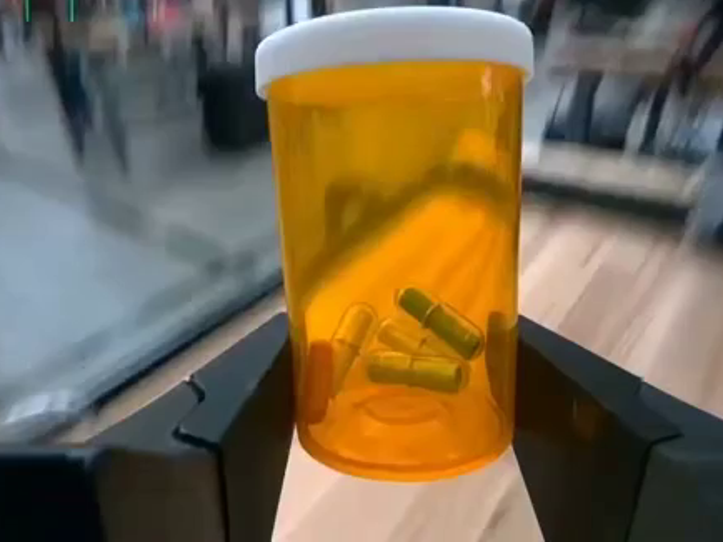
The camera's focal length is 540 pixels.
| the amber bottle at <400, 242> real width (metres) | 0.04 |
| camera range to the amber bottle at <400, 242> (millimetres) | 85 |
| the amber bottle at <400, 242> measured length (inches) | 3 |
